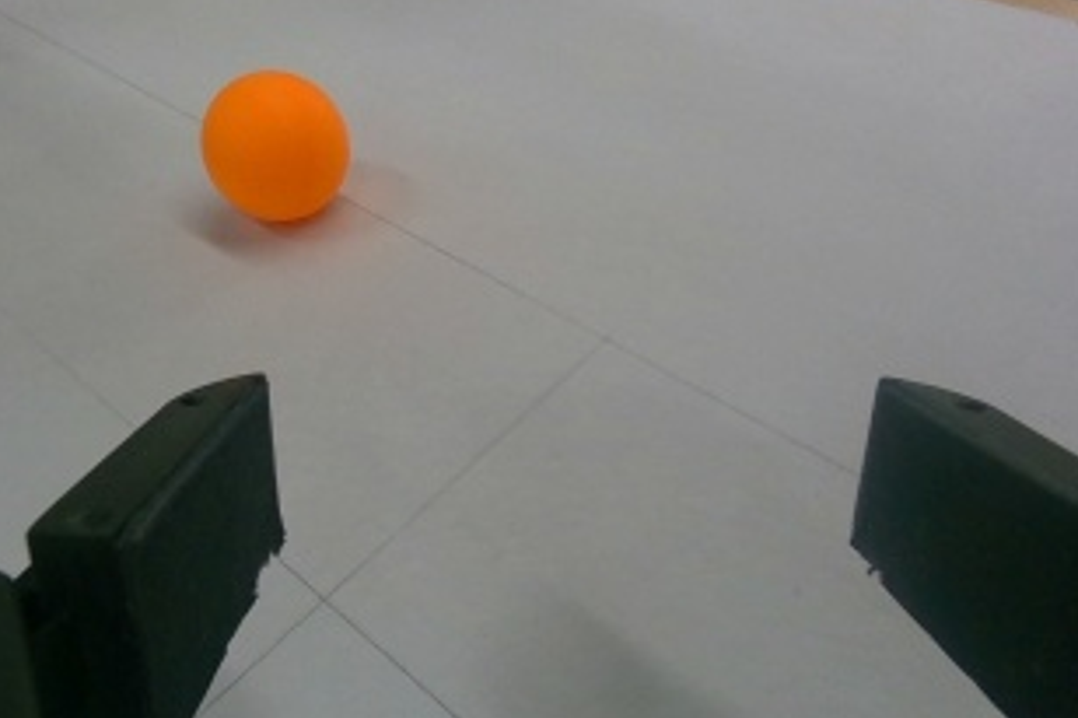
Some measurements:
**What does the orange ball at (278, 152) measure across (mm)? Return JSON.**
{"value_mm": 38}

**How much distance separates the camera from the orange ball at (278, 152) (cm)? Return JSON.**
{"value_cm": 20}

